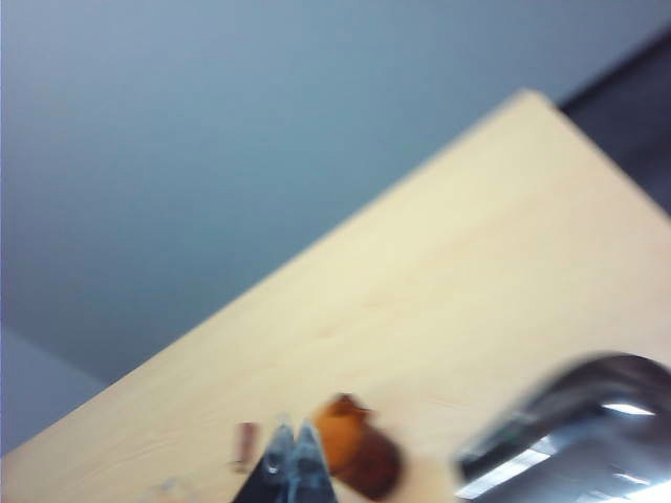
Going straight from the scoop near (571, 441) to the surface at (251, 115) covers 5.1 feet.
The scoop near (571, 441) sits 0.9 feet from the camera.
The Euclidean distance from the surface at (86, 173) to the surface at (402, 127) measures 3.8 feet.
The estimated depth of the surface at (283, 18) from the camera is 4.9 feet.
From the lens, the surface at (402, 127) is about 5.7 feet away.
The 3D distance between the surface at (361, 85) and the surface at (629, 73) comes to 3.1 feet.
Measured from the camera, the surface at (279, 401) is 1.8 feet away.
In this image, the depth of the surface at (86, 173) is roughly 5.8 feet.
